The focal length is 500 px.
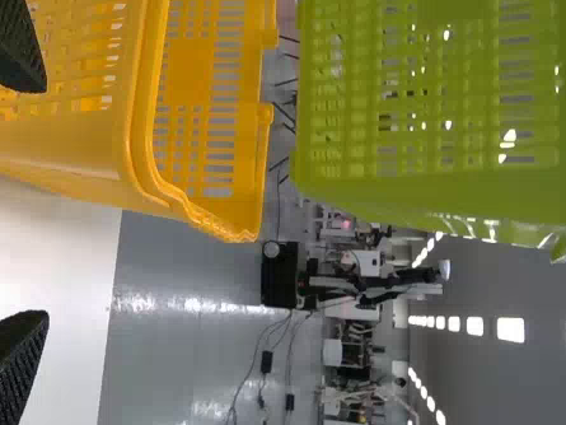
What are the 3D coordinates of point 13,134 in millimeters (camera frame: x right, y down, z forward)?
(-152, -44, 270)

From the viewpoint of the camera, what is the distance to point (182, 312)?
269.9cm

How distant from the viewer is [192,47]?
507 millimetres

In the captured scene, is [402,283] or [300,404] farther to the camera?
[300,404]

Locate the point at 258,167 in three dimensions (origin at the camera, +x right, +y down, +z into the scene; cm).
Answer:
(-2.4, -4.4, 48.4)

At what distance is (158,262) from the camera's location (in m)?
2.385

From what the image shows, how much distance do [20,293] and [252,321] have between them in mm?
3908

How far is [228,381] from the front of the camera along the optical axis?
3.586 m

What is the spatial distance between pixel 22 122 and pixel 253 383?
4.337 metres

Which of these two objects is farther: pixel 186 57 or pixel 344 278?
pixel 344 278

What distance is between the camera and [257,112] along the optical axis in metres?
0.490

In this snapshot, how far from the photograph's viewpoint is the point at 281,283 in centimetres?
445.7

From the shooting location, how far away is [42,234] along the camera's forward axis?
44.1cm

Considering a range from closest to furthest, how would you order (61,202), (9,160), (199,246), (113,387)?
1. (9,160)
2. (61,202)
3. (113,387)
4. (199,246)

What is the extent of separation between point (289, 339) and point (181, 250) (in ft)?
11.916

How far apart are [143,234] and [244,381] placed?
2.226 m

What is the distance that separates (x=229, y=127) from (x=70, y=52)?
23.1cm

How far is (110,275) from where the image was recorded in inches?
22.57

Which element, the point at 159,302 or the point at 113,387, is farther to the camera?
the point at 159,302

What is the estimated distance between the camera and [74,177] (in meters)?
0.299

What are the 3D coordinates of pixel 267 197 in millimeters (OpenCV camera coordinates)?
(-148, -138, 4692)

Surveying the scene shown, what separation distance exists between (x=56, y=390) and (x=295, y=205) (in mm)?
5765

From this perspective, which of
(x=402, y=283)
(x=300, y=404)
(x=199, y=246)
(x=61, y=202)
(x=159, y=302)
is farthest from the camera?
(x=300, y=404)
